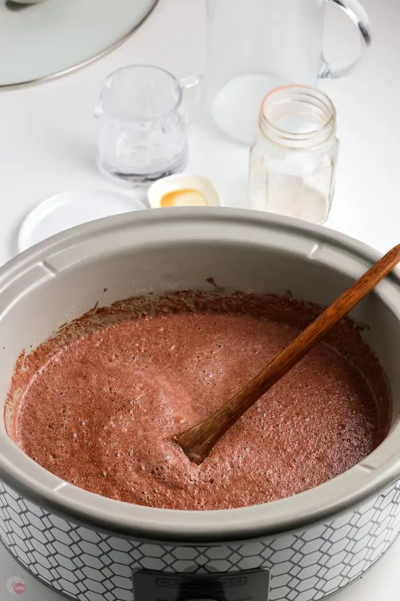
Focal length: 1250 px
Which is bigger, the hot chocolate at [178, 386] or the small white bowl at [182, 192]?
the hot chocolate
If you measured straight from the mason jar at [294, 154] to the hot chocolate at [178, 386] with a ruler, what would you get (cm)?
approximately 27.7cm
width check, the mason jar at [294, 154] vs 10cm: is it wider
Write 1 for yes and 0 for no.
0
would the glass measuring cup at [145, 124] be more than 20cm across
Write 1 for yes and 0 for no.
0
wondering how long the mason jar at [294, 154] is
(Unit: cm)
approximately 12.2cm
